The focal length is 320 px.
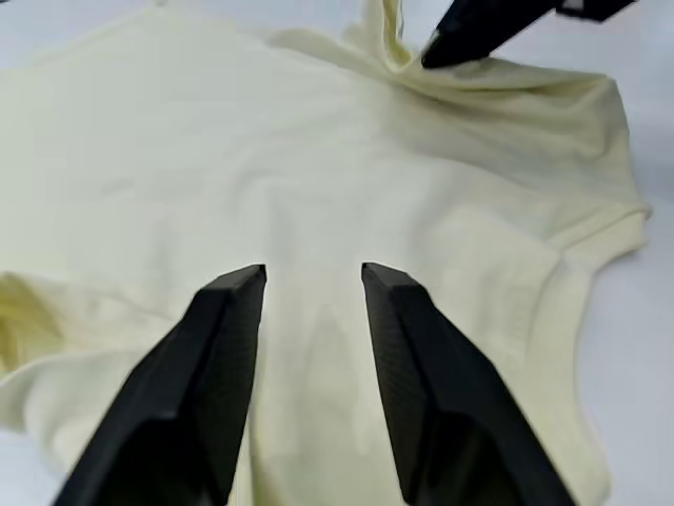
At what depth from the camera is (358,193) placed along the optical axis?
7.84 inches

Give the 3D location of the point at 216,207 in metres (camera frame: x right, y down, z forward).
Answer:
(-0.076, -0.039, 0.203)

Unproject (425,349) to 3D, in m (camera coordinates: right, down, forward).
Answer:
(0.017, 0.015, 0.060)

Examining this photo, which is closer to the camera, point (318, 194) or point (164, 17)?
point (318, 194)

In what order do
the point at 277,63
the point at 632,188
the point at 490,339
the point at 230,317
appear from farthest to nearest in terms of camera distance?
the point at 277,63
the point at 632,188
the point at 490,339
the point at 230,317

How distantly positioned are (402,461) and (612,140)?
26.7 centimetres

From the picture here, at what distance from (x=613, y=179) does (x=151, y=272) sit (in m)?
0.286

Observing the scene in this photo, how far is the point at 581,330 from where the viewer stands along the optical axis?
0.510ft

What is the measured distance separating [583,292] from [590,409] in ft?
0.177

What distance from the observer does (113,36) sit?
1.131 ft

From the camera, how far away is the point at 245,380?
0.252 ft

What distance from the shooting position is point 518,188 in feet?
0.653

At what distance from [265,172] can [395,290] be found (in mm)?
174

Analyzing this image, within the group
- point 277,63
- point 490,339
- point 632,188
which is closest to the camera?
point 490,339

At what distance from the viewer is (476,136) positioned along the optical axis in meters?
0.231

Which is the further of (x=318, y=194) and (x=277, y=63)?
(x=277, y=63)

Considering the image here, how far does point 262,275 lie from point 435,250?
0.352 feet

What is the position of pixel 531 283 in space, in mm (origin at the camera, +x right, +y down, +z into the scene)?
(95, 7, 155)

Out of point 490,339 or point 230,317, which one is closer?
point 230,317

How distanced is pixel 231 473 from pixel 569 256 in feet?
0.601

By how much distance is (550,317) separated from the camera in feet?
0.497

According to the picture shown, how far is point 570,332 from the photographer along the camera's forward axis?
149 millimetres

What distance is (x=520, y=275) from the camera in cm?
15.8
